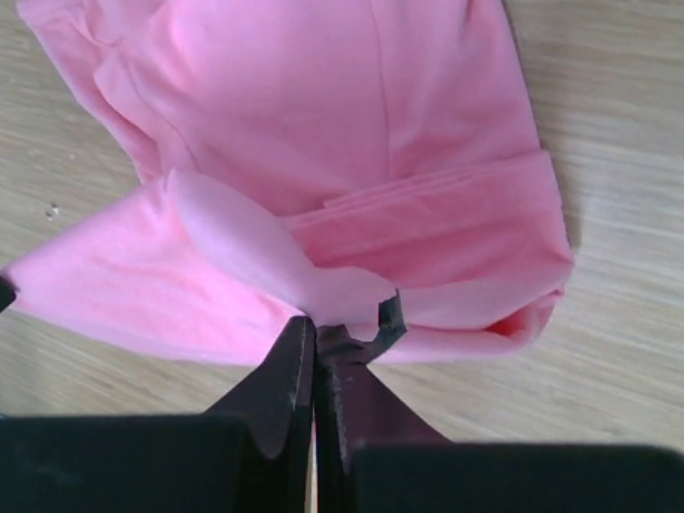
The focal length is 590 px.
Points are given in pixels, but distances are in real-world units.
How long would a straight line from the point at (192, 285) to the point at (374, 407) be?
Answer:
about 15.5 cm
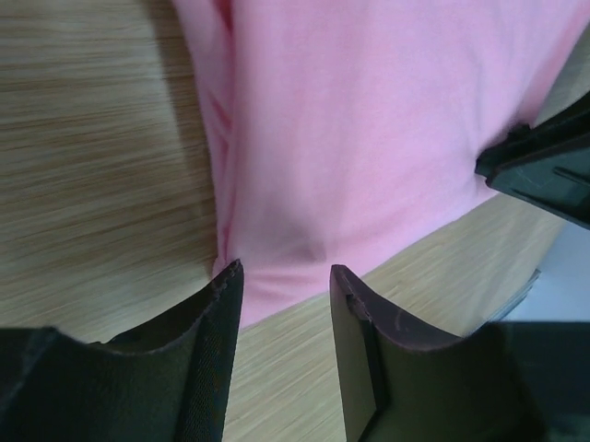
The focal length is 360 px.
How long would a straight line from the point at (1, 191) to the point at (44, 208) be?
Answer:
about 1.0 cm
